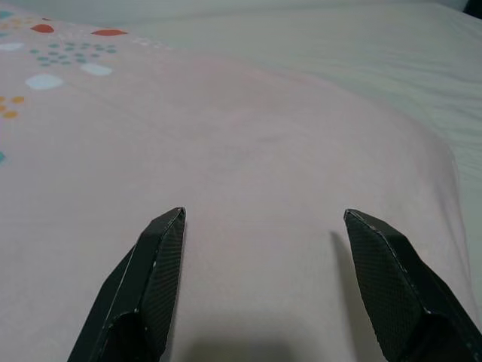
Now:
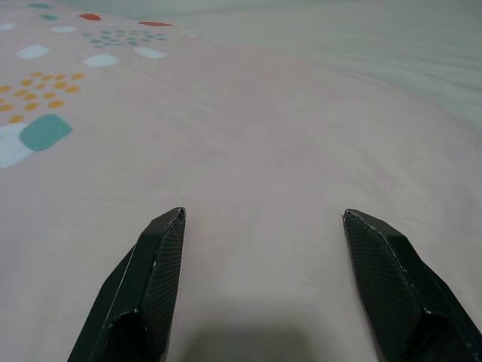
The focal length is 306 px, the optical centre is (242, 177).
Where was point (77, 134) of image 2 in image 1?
[10, 163]
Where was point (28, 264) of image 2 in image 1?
out of view
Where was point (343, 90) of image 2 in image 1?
[286, 103]
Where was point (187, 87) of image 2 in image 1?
[130, 107]
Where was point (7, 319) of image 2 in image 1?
out of view
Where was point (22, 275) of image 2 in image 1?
out of view
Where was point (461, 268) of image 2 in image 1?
hidden
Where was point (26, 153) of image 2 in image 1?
out of view
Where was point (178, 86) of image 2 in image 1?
[120, 106]
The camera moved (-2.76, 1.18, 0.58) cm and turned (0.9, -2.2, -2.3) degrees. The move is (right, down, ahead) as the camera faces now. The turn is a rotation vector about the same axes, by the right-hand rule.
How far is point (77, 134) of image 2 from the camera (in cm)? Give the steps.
Same point in image 1: (10, 163)
Lens distortion: small
With the camera's turn undone = (10, 163) rotated by (-0.9, 2.2, 2.3) degrees = (29, 159)
Parallax in x = 29 - 77 = -48 px
Pixels from centre = 29 - 242 = -213 px
Depth = (focal length * move right - pixels from centre * move ahead) / parallax = (306 * (-2.76) - (-213) * 0.58) / (-48) = (-844.56 - (-123.54)) / (-48) = -721.02 / (-48) = 15.0 cm
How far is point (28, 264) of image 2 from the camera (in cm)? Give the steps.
Same point in image 1: out of view, so can't triangulate
Depth ~ 10.4 cm
